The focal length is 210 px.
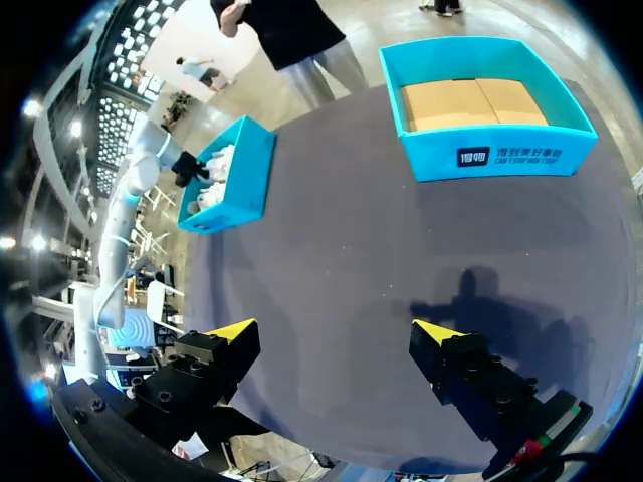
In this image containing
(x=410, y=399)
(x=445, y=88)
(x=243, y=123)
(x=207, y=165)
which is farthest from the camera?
(x=207, y=165)

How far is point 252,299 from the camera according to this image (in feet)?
1.75

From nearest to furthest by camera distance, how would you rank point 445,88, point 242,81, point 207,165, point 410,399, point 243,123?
point 410,399 < point 445,88 < point 243,123 < point 207,165 < point 242,81

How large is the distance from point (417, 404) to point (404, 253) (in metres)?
0.29

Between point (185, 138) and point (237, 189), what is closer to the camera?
point (237, 189)

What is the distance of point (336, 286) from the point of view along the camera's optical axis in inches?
16.46

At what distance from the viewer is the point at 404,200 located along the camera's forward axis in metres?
0.38

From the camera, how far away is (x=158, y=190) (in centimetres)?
314.1

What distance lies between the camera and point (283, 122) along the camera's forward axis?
196.8 centimetres

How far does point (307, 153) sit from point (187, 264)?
75.5 cm

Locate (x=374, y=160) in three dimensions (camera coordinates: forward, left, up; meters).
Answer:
(0.425, -0.083, 0.188)

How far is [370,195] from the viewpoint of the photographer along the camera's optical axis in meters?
0.42

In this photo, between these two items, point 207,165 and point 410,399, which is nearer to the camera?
point 410,399

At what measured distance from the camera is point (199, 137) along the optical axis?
136.68 inches

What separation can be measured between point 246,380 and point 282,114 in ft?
8.06

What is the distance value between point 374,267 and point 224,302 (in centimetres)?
50.3

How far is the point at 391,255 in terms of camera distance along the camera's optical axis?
0.37 meters

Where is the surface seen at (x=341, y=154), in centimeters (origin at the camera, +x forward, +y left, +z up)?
(47.2, -1.3, 22.3)

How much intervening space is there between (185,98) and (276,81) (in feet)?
15.92

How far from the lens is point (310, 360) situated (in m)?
0.41

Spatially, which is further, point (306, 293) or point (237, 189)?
point (237, 189)

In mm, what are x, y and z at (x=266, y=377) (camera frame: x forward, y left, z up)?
(468, 184, -349)

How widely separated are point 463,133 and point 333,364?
46.6 centimetres
